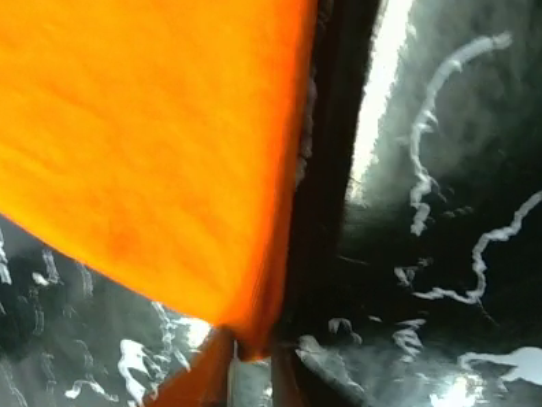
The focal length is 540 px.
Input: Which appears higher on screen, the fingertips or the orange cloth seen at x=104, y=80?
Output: In the image, the orange cloth seen at x=104, y=80 appears higher than the fingertips.
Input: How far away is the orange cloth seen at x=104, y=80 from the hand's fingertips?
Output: 7.6 centimeters away.
